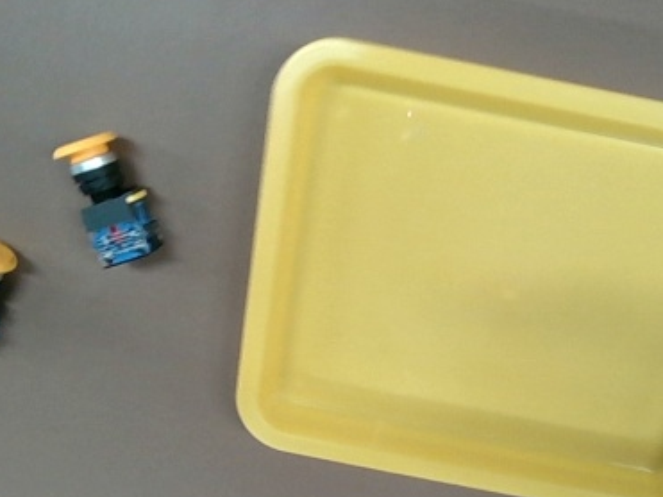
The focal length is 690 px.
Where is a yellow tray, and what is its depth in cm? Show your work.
Pixel: (524, 288)
Opposite edges: (488, 488), (566, 85)
Apparent size = √((566 − 488)² + (488 − 85)²) = 410 px
Real size ≈ 26.3 cm
Distance from the camera = focal length × real size ÷ apparent size = 690 × 26.3 ÷ 410 = 44.3 cm
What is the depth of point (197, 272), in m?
0.468
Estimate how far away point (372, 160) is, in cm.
43.5
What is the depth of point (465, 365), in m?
0.478
